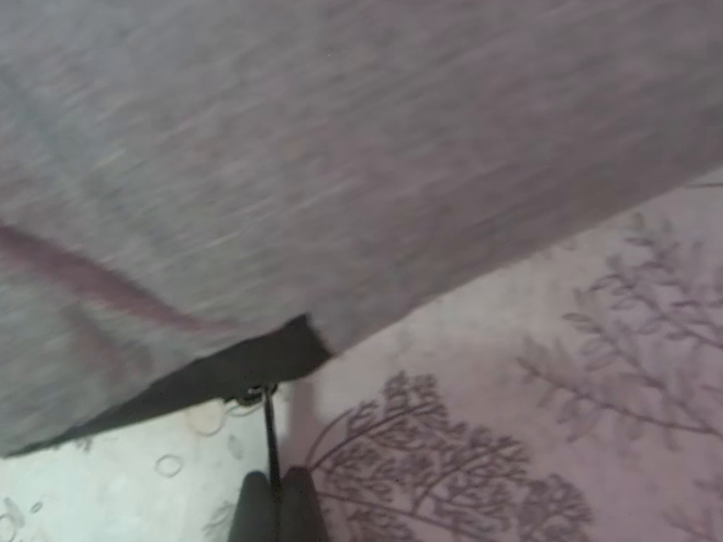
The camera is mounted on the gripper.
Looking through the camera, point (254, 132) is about 7.5 cm away.
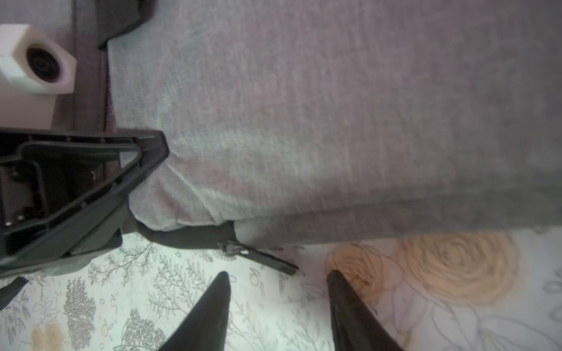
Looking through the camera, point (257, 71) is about 9.0 cm away.
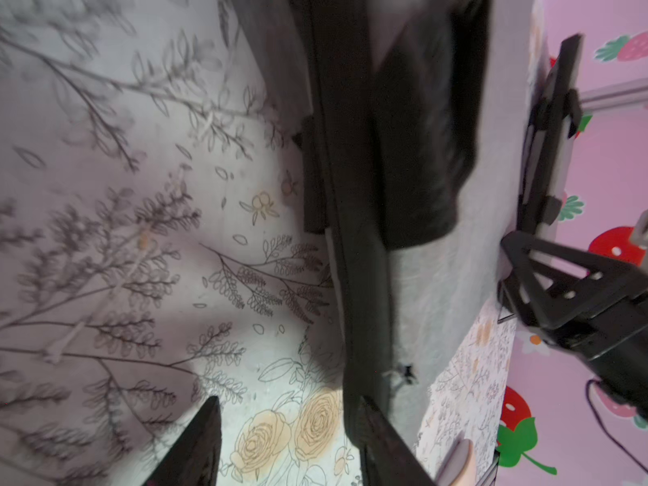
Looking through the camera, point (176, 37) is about 8.0 cm away.
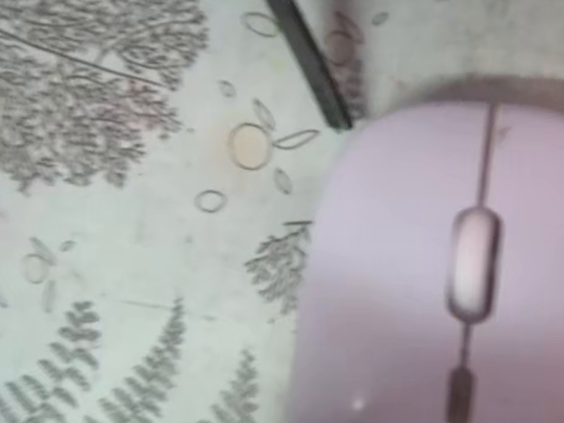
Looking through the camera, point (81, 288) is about 13.3 cm away.
